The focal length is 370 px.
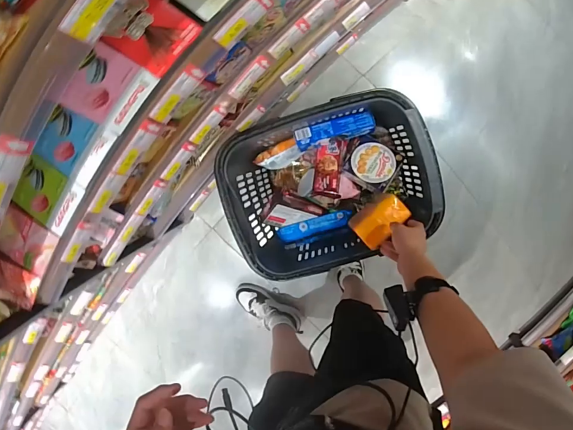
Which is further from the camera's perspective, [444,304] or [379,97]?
[379,97]

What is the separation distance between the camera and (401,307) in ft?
1.677

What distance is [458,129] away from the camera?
122.0 cm

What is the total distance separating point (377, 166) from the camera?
3.050 ft

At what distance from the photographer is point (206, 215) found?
54.50 inches

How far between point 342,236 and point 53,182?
2.545ft

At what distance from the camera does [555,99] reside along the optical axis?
1.091m

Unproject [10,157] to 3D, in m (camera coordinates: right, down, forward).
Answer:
(-0.242, -0.063, 0.254)

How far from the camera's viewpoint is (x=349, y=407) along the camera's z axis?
1.636 feet

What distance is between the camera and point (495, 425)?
246 mm

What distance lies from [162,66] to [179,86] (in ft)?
0.175

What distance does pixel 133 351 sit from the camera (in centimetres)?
150.6

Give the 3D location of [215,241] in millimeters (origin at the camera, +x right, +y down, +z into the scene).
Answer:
(-274, 100, 1401)

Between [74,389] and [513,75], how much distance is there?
2548 mm

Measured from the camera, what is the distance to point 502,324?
50.54 inches

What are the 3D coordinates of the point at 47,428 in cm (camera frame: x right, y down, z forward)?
(-162.7, 133.5, 173.7)

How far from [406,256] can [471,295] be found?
947 mm

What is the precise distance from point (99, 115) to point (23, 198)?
18.9 cm

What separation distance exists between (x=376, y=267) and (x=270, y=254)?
22.45 inches
